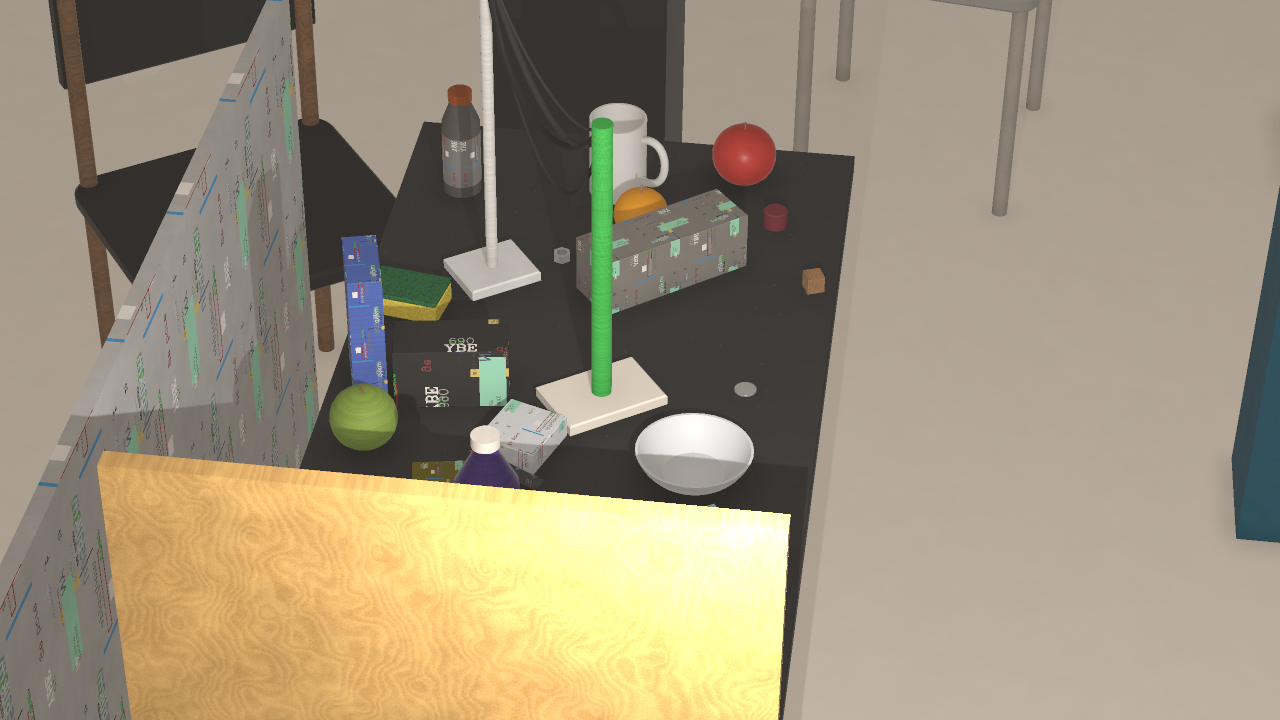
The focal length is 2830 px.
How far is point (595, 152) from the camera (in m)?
3.01
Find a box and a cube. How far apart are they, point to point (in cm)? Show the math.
Box: pixel (669, 249), depth ≈ 335.2 cm
Cube: pixel (813, 281), depth ≈ 338.5 cm
Gap in the image plane ≈ 17.7 cm
Depth gap = 338.5 − 335.2 = 3.3 cm
Distance = √(gap in the image plane² + depth gap²) = √(17.7² + 3.3²) = 18.0 cm
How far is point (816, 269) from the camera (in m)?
3.40
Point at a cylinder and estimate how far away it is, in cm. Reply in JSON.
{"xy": [775, 217], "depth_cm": 348.5}
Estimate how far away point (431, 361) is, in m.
3.17
